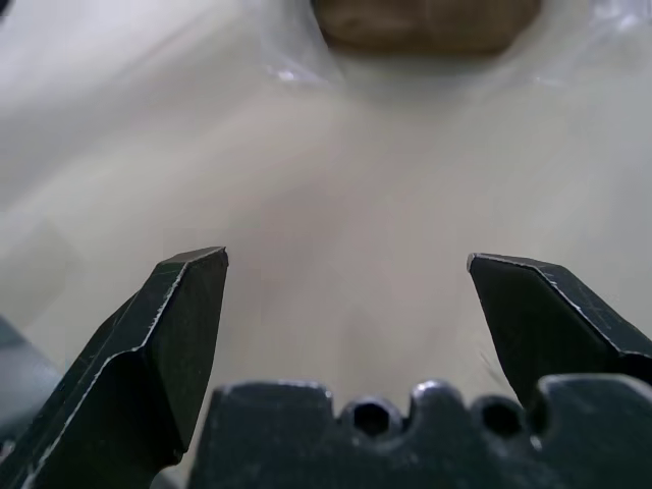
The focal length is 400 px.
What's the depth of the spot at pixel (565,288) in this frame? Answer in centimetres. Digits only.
6.9

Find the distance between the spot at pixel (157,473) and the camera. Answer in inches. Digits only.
2.5

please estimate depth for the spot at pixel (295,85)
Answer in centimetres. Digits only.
24.8

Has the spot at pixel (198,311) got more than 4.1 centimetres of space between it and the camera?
yes

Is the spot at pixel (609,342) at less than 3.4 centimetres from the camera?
no

